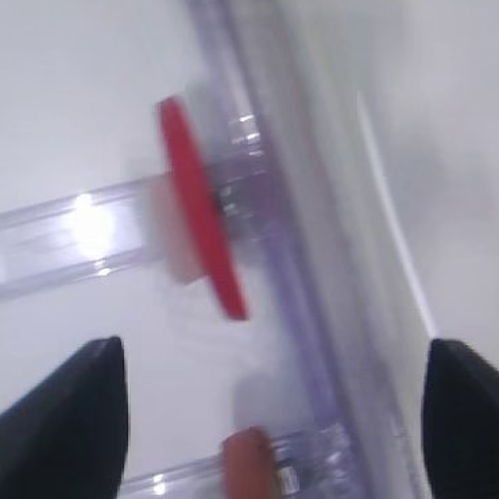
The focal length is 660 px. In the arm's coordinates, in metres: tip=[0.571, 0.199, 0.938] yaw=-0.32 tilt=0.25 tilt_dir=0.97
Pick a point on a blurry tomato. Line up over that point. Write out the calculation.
Blurry tomato: pixel (202, 209)
Where the gripper would land: (244, 228)
Error right in the picture ≈ -0.015 m
Error up in the picture ≈ 0.018 m
Picture right, in the arm's axes = (cos(yaw), sin(yaw)) = (cos(-0.32), sin(-0.32)) = (0.949, -0.315)
Picture up, in the arm's axes = (-sin(yaw), cos(yaw)) = (0.315, 0.949)
Move = error right · picture right + error up · picture up = -0.015 · (0.949, -0.315) + 0.018 · (0.315, 0.949) = (-0.009, 0.022) m
New position = tip + move = (0.571, 0.199) + (-0.009, 0.022) = (0.562, 0.221) m
Distance to move = √((-0.009)² + 0.022²) = 0.024 m
Lined up before the move (within 0.02 m)? 0.024 ≥ 0.02, so no
